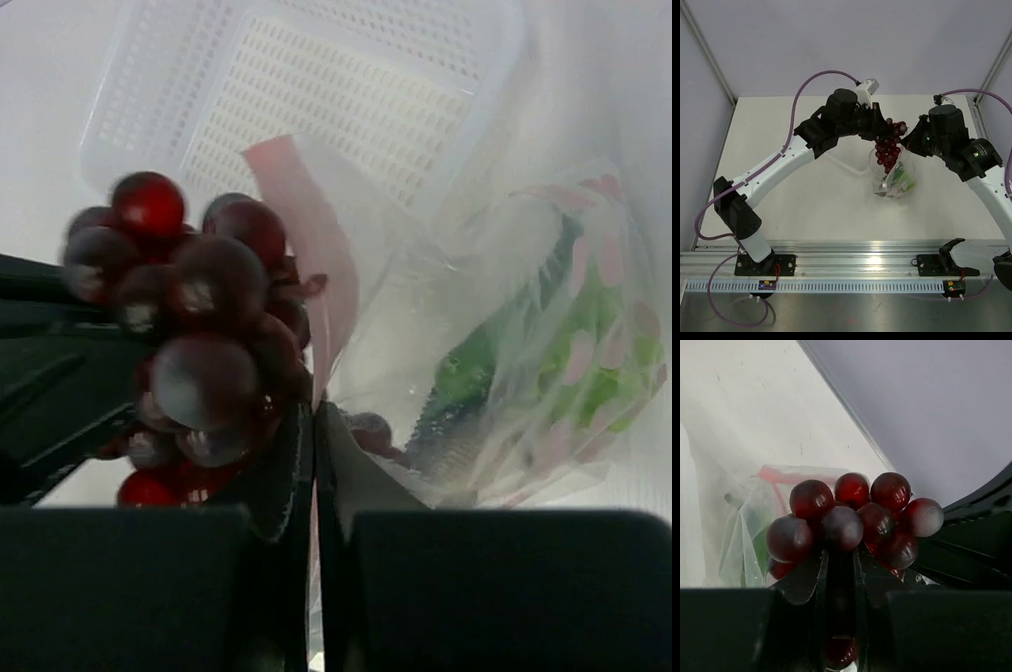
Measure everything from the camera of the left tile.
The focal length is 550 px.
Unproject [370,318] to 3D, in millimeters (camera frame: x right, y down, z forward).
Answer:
(28, -14, 452)

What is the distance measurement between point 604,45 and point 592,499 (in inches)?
12.64

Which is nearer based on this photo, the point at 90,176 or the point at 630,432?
the point at 630,432

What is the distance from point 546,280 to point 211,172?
341 millimetres

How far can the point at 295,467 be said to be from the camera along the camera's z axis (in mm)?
97

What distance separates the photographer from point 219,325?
0.134m

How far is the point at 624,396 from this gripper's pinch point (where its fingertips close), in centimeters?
29.0

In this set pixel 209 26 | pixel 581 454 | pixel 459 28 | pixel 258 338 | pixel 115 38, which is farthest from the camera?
pixel 209 26

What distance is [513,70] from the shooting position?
416 millimetres

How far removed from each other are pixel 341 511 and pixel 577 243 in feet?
1.204

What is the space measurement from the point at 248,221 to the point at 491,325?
29.1cm

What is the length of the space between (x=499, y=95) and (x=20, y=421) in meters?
0.405

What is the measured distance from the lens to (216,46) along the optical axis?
21.16 inches

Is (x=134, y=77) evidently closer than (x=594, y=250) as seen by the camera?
No

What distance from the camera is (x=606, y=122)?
0.389 m

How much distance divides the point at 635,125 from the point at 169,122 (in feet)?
1.375

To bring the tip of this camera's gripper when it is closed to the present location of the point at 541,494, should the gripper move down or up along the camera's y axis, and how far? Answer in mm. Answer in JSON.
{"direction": "down", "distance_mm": 94}

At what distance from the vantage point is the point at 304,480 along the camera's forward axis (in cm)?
9.1

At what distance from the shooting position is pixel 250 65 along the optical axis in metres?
0.527

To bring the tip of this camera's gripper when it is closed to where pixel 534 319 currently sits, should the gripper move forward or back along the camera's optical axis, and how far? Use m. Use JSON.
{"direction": "forward", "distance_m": 0.241}

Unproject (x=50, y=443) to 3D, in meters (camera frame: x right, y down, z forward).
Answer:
(-0.077, 0.029, 0.144)

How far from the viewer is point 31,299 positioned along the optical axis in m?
0.145

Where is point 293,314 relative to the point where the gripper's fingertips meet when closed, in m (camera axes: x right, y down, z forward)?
(-0.006, -0.027, 0.009)

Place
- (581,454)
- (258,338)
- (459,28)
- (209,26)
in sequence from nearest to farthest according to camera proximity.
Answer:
1. (258,338)
2. (581,454)
3. (459,28)
4. (209,26)

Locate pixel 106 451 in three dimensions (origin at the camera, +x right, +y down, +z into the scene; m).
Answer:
(-0.065, 0.033, 0.153)

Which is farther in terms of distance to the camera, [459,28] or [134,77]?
[134,77]

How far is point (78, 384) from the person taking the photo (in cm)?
13.9
